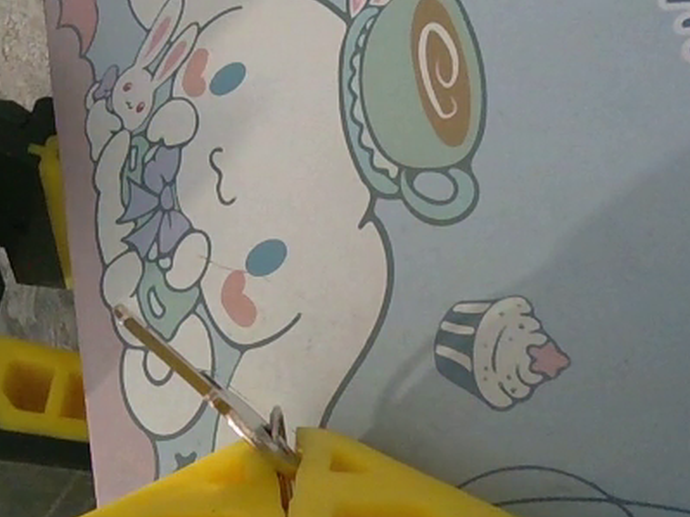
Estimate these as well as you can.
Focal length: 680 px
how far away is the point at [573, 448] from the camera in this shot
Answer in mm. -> 79
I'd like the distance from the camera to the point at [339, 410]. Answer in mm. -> 94
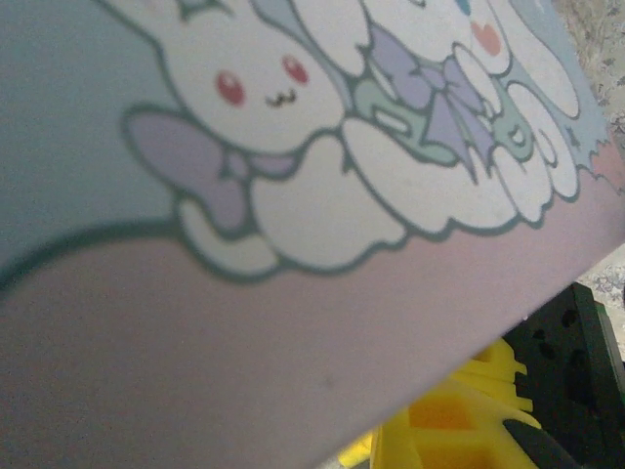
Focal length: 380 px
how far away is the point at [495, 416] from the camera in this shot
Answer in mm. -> 77
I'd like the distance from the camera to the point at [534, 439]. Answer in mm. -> 73
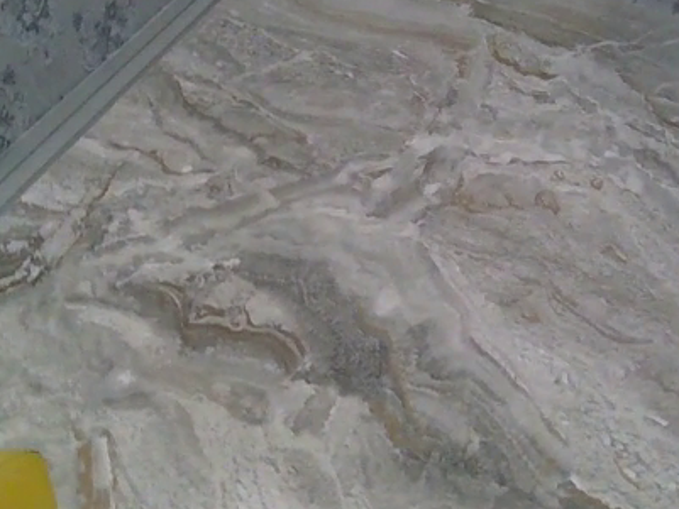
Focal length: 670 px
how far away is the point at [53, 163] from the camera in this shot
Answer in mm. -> 325
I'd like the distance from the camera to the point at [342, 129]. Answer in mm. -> 356
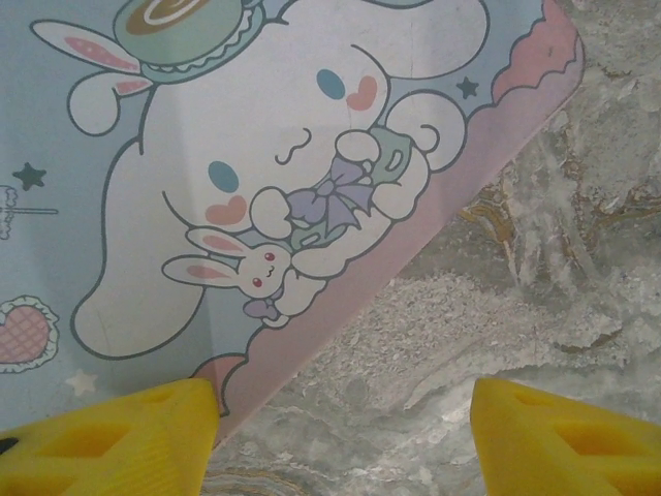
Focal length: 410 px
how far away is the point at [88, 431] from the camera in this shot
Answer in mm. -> 68
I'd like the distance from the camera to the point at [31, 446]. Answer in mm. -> 62
